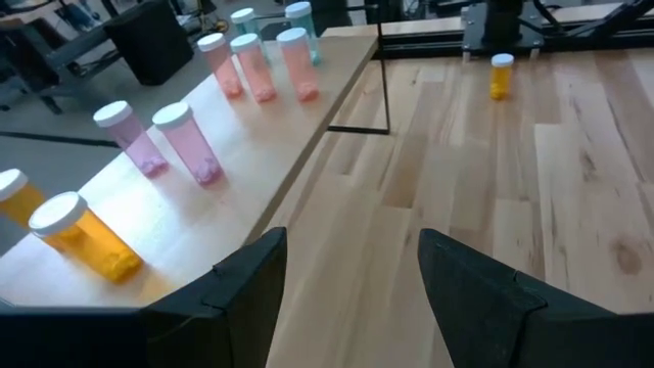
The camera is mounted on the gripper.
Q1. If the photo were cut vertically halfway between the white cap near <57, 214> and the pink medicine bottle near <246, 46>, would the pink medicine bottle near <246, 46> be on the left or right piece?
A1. Right

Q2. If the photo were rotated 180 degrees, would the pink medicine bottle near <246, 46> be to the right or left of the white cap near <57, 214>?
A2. Left

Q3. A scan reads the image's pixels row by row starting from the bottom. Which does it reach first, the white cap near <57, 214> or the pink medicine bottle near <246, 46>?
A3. The white cap

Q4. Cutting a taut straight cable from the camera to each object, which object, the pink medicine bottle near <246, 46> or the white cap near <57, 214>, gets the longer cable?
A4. The pink medicine bottle

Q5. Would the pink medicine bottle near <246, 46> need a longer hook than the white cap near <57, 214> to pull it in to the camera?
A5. Yes

